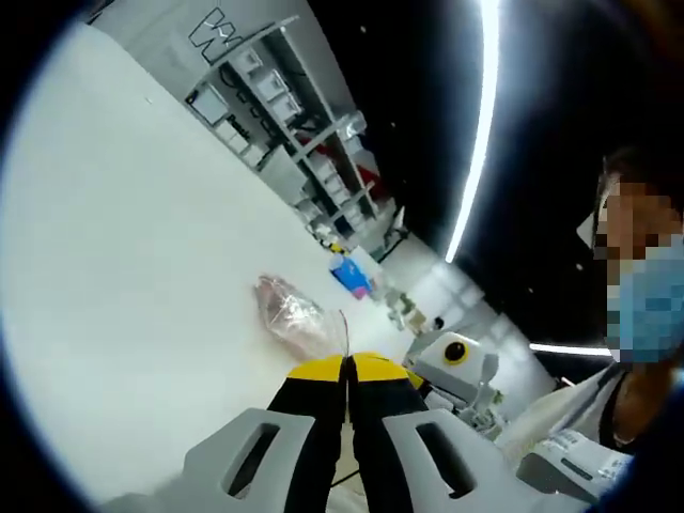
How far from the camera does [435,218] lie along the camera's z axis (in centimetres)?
447.1

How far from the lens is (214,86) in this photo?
1.691 m

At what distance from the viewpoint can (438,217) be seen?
14.273ft

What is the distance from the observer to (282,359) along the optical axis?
0.144 metres

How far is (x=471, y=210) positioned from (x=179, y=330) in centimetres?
357.5

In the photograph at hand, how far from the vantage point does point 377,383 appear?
76 mm

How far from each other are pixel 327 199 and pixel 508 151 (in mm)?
2873

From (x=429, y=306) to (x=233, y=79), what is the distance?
5.492 meters

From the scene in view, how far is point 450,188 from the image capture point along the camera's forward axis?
10.923 feet

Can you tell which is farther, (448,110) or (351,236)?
(351,236)

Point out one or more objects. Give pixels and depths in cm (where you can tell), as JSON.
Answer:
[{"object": "white table", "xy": [128, 267]}, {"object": "resealable bag", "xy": [290, 313], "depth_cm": 16.2}, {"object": "small blue box", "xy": [351, 276], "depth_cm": 64.8}]

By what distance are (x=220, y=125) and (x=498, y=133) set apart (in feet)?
9.942

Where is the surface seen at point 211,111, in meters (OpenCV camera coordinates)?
(-1.394, -1.485, 1.673)

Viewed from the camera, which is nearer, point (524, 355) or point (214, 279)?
point (214, 279)

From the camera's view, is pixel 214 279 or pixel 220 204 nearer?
pixel 214 279

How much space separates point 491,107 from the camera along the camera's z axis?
1243 millimetres

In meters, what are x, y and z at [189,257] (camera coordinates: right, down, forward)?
(-0.114, 0.001, 0.137)

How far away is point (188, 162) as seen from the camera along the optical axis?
0.270 m
